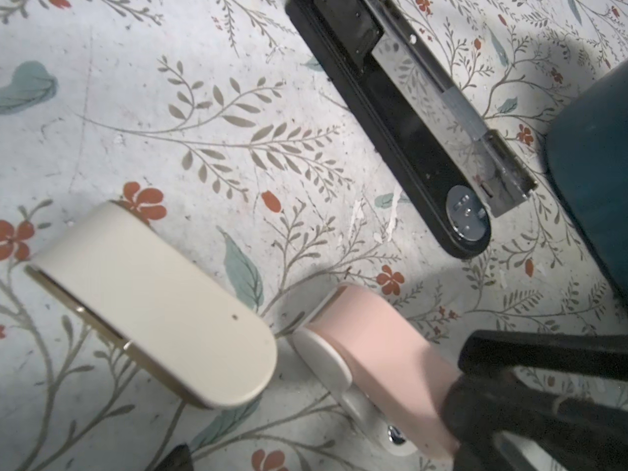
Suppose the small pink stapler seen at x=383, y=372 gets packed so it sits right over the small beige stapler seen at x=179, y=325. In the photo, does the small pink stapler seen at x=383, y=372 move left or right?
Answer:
left
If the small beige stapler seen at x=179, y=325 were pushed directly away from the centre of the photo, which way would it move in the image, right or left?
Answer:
left
